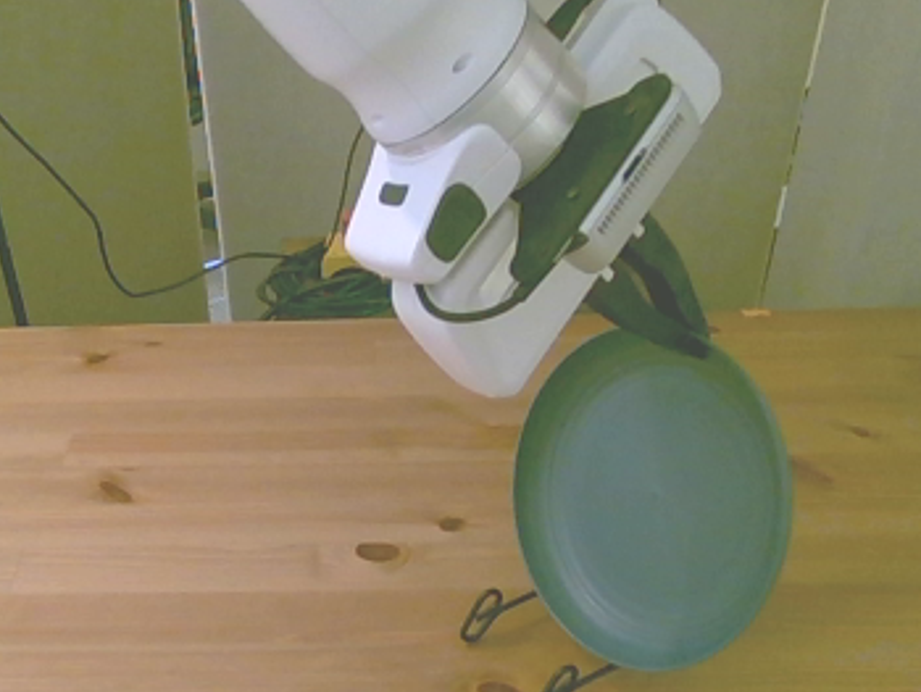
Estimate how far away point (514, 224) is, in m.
0.474
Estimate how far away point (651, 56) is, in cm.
48.2
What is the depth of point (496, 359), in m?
0.484
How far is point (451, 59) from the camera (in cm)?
41.2
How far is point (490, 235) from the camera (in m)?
0.454
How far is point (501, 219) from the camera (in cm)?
45.4
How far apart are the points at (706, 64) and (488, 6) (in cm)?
14.4
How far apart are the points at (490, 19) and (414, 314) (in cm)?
13.0
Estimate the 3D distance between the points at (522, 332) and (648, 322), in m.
0.085
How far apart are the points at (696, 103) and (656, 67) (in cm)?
3.0
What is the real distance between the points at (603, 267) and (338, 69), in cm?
17.4
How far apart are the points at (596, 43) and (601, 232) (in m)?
0.086
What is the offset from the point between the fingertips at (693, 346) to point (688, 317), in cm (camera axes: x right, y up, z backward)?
-1.1, 1.4, 2.2
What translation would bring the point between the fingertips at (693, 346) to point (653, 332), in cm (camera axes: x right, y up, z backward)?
-3.1, 0.5, 3.0
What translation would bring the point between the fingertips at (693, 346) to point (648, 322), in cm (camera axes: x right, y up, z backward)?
-3.5, 1.0, 3.4
